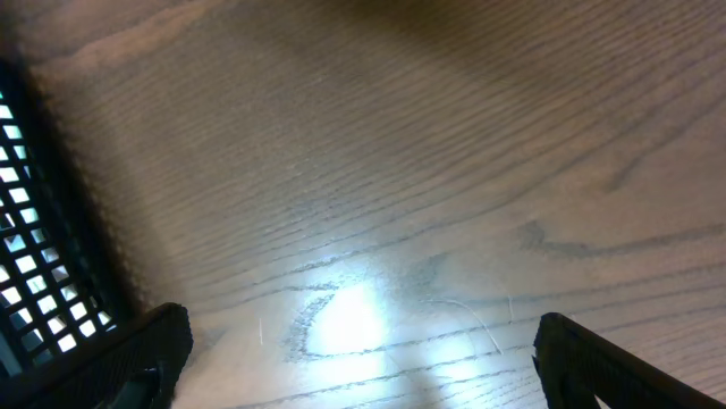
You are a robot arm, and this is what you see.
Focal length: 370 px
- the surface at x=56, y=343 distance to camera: 7.7 inches
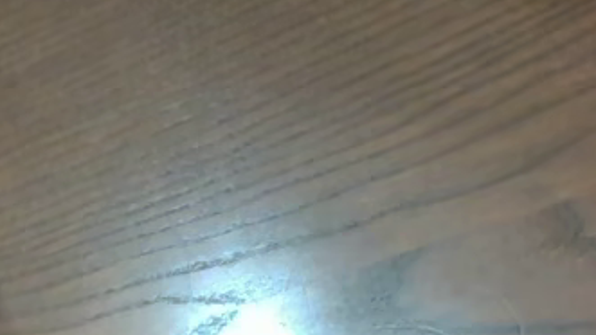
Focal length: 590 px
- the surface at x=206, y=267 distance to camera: 9.3 inches
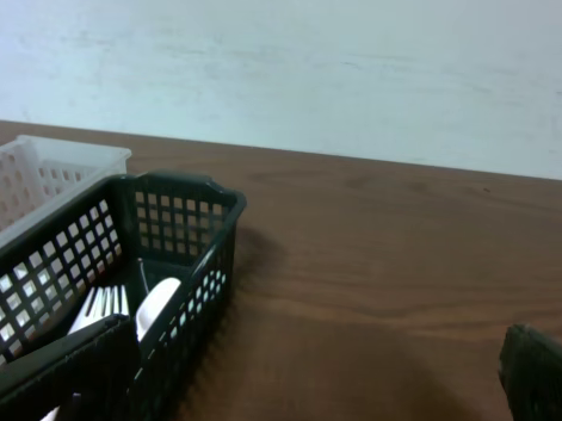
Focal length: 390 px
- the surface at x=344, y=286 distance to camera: 14.0 inches
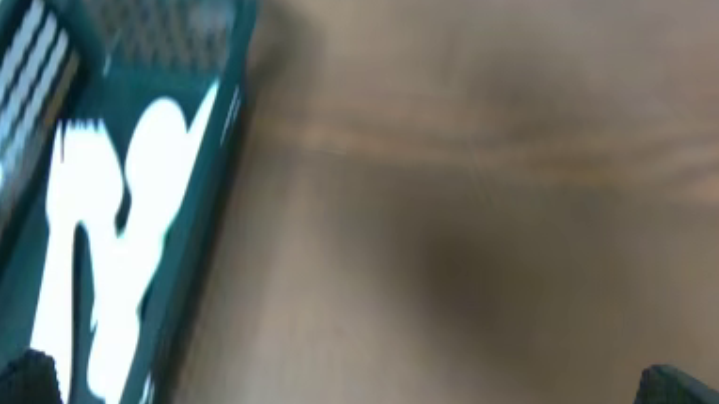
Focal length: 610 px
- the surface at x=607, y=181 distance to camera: 14.7 inches
